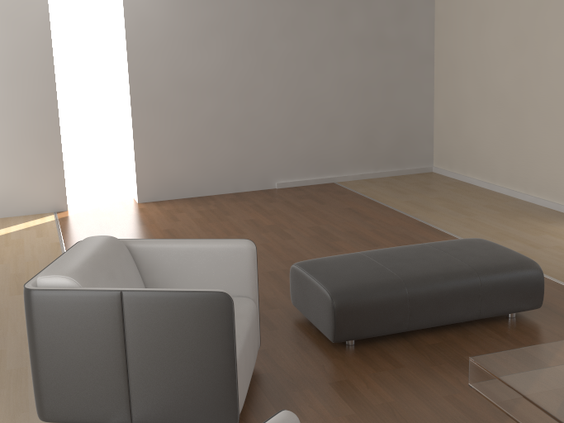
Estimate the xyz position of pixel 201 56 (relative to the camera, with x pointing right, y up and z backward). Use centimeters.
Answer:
(-81, 156, -730)

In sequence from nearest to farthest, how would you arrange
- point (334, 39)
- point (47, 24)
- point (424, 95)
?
point (47, 24) → point (334, 39) → point (424, 95)

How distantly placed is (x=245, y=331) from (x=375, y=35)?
533 centimetres

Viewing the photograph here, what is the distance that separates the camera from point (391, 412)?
330cm

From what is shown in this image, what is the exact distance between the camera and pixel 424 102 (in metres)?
8.27

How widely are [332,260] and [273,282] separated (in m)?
0.78

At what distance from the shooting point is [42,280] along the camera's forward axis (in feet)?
10.0

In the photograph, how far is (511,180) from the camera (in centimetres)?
719

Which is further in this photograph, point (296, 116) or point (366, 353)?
point (296, 116)

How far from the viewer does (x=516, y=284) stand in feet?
13.6

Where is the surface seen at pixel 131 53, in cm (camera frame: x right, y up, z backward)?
(-147, 155, -705)

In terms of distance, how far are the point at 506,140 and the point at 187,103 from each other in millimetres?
3141

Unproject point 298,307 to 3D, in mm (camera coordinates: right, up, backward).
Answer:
(93, -558, -4303)

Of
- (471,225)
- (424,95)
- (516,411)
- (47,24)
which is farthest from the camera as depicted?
(424,95)

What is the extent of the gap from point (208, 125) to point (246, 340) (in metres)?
4.50

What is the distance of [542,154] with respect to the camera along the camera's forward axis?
6.74 metres

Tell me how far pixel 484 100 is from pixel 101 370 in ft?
18.0

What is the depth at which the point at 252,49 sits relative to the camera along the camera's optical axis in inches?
294

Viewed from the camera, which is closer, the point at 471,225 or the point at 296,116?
the point at 471,225

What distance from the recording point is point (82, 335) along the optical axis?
3021 millimetres

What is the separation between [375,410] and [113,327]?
122 centimetres

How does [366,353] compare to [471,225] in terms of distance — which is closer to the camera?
[366,353]

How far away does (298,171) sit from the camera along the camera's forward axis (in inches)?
312
